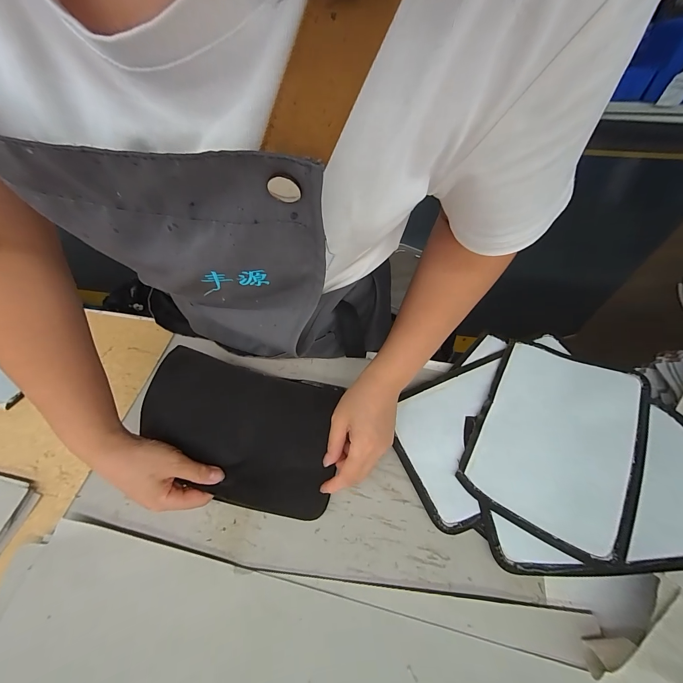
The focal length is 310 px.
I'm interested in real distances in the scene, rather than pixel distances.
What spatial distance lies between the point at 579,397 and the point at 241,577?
0.420m

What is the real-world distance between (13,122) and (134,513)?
1.180 feet

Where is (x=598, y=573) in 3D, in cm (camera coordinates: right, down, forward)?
(22.8, 20.5, 27.4)

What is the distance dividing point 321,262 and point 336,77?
80mm

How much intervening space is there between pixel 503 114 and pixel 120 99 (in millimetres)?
169

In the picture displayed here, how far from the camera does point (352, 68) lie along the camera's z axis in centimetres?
11.3

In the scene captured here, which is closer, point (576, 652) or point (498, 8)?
point (498, 8)

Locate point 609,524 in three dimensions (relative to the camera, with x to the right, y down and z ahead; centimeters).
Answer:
(24.9, 17.0, 28.7)

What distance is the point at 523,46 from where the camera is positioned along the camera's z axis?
0.390 ft

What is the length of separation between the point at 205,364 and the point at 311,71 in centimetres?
32.1

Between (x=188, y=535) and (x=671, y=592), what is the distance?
16.89 inches

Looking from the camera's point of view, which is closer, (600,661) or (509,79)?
(509,79)

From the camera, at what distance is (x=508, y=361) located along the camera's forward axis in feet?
1.322

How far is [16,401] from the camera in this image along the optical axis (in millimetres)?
416

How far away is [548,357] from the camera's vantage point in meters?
0.403

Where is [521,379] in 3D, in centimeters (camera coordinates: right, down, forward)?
(23.0, 4.9, 39.5)

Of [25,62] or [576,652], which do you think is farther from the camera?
[576,652]

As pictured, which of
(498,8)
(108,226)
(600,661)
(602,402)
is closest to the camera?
(498,8)

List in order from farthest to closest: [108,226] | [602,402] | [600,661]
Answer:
1. [602,402]
2. [600,661]
3. [108,226]

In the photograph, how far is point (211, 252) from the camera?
166 millimetres

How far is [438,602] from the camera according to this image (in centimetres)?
28.1

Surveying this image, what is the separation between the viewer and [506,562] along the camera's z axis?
0.289 meters

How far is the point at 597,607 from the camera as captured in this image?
266 millimetres
